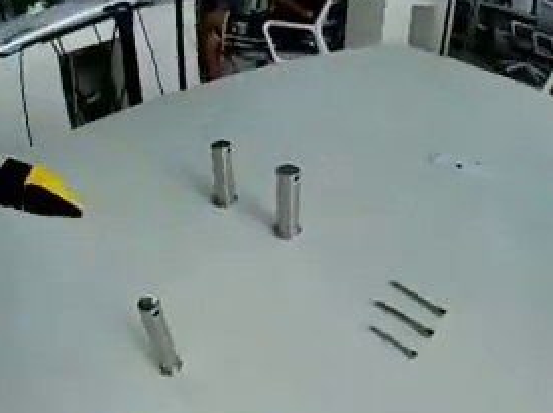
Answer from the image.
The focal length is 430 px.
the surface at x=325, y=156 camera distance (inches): 20
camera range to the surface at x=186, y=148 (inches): 21
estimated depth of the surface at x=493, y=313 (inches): 12
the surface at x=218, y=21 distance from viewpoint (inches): 91
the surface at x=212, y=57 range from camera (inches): 94
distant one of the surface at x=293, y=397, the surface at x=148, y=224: surface at x=148, y=224
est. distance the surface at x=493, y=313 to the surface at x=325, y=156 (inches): 11
